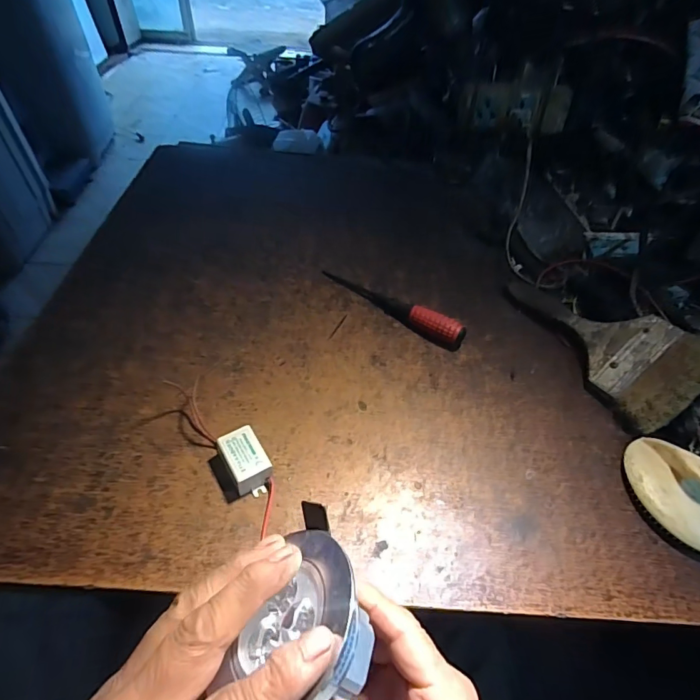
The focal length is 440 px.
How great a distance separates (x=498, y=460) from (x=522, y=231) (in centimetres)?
35.6

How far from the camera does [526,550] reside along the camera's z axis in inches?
12.51

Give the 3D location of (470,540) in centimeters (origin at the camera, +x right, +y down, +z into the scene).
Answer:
(8.7, 13.7, 31.9)

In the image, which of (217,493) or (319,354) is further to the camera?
(319,354)

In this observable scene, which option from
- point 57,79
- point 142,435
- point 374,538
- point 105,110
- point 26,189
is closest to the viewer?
point 374,538

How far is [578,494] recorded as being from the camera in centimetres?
35.4

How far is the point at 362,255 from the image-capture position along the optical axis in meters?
0.526

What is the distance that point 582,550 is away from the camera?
324 mm

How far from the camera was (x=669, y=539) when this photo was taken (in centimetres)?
33.2

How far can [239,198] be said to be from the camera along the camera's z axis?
1.912 ft

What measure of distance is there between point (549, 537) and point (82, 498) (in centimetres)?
33.8

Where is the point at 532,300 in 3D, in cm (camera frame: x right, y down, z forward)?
(20.0, -5.5, 48.4)

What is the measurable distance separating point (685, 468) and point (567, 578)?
131 mm

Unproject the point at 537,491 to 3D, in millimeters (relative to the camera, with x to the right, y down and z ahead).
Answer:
(149, 112, 350)

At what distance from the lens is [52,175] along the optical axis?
2.025 meters

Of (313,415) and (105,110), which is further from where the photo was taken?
(105,110)

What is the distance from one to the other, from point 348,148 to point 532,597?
215.2 cm

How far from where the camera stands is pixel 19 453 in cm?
32.8

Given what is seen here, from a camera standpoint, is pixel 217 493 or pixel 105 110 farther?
pixel 105 110

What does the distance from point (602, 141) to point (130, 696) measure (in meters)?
0.748

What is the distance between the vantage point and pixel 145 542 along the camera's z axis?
0.296m

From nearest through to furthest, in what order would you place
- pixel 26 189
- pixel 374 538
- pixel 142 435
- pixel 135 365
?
pixel 374 538
pixel 142 435
pixel 135 365
pixel 26 189

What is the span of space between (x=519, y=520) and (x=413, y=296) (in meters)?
0.249
